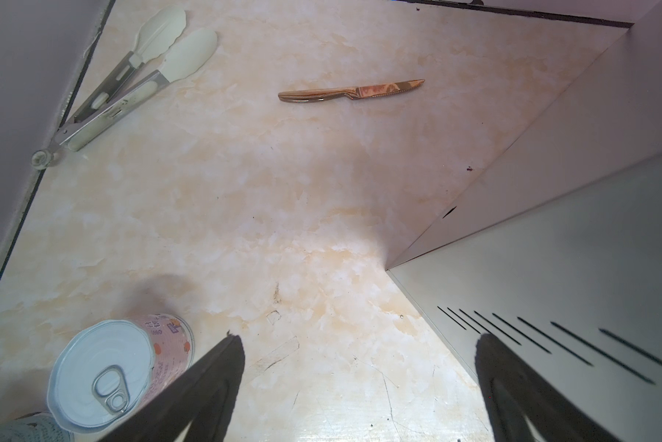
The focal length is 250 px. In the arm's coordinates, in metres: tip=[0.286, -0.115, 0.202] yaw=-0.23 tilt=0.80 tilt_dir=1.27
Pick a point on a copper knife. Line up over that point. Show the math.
Copper knife: pixel (359, 93)
Spot straight below the gripper: (343, 319)
Offset right in the image ≈ 0.021 m
Offset up in the image ≈ 0.283 m
Image right, in the arm's axes = (cos(yaw), sin(yaw)) = (cos(-0.23), sin(-0.23)) = (0.974, -0.228)
Image up, in the arm's axes = (-sin(yaw), cos(yaw)) = (0.228, 0.974)
Move = offset right * image right + offset up * image up = 0.021 * (0.974, -0.228) + 0.283 * (0.228, 0.974) = (0.085, 0.271) m
Target = tip + move = (0.286, -0.115) + (0.085, 0.271) = (0.371, 0.156) m
Distance to move = sqrt(0.085^2 + 0.271^2) = 0.284 m
Lined up to begin with (within 0.02 m)? 0.284 >= 0.02, so no
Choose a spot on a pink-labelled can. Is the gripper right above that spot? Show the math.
Pink-labelled can: pixel (118, 362)
Spot straight below the gripper: (343, 319)
Offset right in the image ≈ -0.181 m
Offset up in the image ≈ -0.024 m
Image right, in the arm's axes = (cos(yaw), sin(yaw)) = (cos(-0.23), sin(-0.23)) = (0.974, -0.228)
Image up, in the arm's axes = (-sin(yaw), cos(yaw)) = (0.228, 0.974)
Move = offset right * image right + offset up * image up = -0.181 * (0.974, -0.228) + (-0.024) * (0.228, 0.974) = (-0.182, 0.018) m
Target = tip + move = (0.286, -0.115) + (-0.182, 0.018) = (0.104, -0.097) m
Distance to move = sqrt((-0.182)^2 + 0.018^2) = 0.183 m
Lined up (within 0.02 m)? 0.183 >= 0.02, so no
